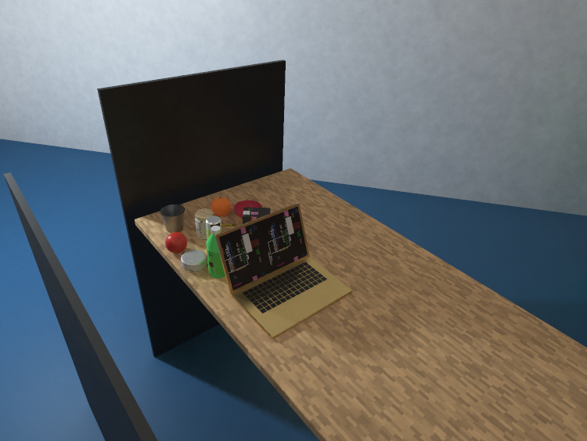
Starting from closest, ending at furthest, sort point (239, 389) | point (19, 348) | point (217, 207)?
1. point (217, 207)
2. point (239, 389)
3. point (19, 348)

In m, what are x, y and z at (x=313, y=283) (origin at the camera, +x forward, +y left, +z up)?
(1.423, -0.065, -0.208)

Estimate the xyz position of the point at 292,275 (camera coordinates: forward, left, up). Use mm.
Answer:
(1454, 4, -184)

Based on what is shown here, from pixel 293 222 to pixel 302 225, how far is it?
0.043 meters

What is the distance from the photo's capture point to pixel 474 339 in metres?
1.271

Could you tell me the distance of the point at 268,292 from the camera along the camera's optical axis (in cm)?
138.0

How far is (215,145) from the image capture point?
74.58 inches

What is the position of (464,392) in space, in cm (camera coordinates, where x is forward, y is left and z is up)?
(112.0, -44.0, -44.4)

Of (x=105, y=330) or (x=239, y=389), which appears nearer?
(x=239, y=389)

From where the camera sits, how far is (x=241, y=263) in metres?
1.377

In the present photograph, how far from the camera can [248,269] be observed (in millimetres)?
1395

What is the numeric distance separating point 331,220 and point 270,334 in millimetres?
656

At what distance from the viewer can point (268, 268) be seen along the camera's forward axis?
144.0 cm

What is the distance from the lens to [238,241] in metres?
1.362

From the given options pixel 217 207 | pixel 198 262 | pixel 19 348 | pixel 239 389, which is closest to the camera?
pixel 198 262

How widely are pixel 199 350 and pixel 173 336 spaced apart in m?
0.158

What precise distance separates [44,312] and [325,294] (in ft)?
6.280

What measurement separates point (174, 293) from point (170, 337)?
11.17 inches

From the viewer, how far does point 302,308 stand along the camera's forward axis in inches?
52.37

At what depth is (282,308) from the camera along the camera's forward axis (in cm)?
132.6

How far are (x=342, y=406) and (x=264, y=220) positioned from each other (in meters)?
0.610

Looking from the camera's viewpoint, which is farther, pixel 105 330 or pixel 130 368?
pixel 105 330

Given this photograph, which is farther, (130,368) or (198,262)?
(130,368)
